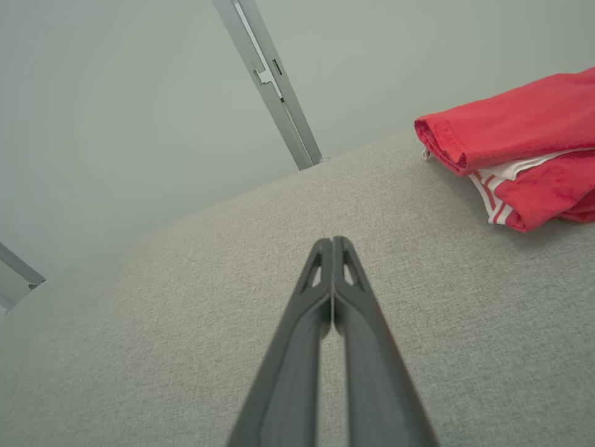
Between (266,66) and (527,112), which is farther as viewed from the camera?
(266,66)

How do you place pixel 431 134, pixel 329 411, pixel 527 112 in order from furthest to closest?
pixel 431 134 → pixel 527 112 → pixel 329 411

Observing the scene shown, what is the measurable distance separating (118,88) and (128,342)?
2.111 ft

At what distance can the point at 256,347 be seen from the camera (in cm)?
25.2

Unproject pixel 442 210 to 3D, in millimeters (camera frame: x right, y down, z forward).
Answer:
(134, -12, 274)

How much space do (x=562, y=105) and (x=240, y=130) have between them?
683 mm

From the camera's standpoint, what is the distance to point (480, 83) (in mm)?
698

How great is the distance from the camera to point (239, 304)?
0.972 feet

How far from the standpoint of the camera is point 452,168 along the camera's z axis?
0.847 ft

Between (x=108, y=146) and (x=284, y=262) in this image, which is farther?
(x=108, y=146)

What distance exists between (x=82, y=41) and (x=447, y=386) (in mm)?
894

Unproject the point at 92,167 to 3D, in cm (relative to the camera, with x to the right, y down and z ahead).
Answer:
(-54.8, -15.0, 85.0)

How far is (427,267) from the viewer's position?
9.25 inches

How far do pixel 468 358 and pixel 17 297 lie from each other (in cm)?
132.4

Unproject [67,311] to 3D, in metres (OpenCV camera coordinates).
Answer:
(-0.330, 0.126, 0.455)

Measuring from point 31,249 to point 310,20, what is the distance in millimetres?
1086

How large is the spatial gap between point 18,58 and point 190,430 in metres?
0.89

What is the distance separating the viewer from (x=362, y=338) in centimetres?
6.8

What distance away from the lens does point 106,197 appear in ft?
2.96

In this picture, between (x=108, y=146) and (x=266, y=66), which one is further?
(x=108, y=146)

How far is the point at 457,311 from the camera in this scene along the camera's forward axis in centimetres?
20.1

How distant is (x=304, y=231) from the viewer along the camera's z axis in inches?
13.35

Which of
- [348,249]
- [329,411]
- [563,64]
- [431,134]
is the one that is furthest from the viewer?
[563,64]
